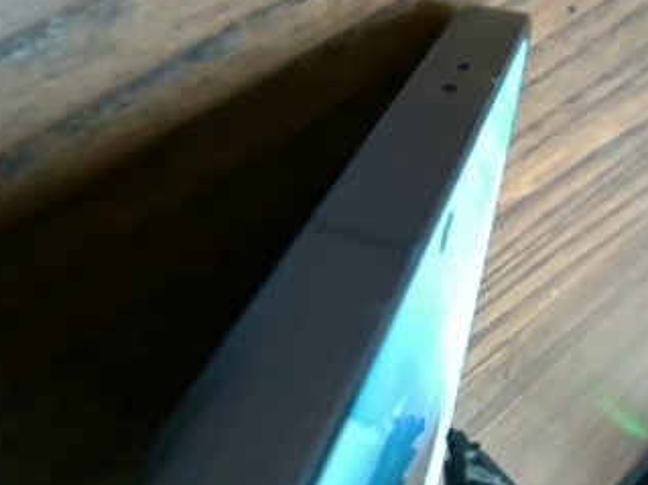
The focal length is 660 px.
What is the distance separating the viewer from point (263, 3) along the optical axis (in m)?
0.059

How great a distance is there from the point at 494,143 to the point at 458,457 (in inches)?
1.66

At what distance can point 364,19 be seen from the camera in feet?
0.222

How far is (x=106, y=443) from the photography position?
0.076 meters

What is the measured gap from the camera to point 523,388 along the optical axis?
0.549 ft

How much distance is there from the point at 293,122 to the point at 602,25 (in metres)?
0.058

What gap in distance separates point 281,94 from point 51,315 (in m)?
0.030

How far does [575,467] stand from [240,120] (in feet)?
0.864

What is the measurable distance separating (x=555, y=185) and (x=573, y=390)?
11.0 centimetres

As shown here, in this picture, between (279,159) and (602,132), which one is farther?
(602,132)

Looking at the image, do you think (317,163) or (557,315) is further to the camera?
(557,315)

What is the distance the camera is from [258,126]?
0.217 ft

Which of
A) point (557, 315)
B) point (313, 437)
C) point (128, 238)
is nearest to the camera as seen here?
point (313, 437)

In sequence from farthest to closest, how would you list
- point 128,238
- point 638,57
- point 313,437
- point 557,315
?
point 557,315 → point 638,57 → point 128,238 → point 313,437

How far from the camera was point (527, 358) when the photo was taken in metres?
0.157

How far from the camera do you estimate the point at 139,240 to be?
0.211 ft

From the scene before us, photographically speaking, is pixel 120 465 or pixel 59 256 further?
pixel 120 465

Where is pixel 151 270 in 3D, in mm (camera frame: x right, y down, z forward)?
(-17, 3, 67)

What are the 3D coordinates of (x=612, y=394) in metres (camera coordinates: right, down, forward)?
(0.109, 0.058, 0.243)

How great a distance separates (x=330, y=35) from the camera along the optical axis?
6.6 centimetres

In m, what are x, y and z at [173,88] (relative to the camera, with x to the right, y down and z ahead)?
(-0.013, -0.013, 0.058)

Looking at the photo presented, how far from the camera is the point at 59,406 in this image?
69 mm
